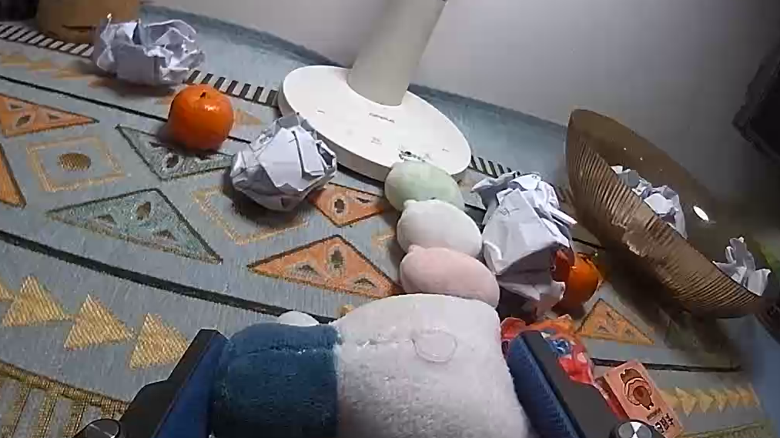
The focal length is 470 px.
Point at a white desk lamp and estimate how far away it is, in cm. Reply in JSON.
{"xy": [364, 113], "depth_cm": 34.9}
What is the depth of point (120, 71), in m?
0.27
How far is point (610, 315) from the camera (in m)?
0.30
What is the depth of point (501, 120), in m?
0.47
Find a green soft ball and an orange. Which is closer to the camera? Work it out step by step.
Green soft ball: pixel (411, 179), depth ~ 27.3 cm
Orange: pixel (202, 113), depth ~ 24.8 cm
Comparison: 24.8 < 27.3
Closer: orange
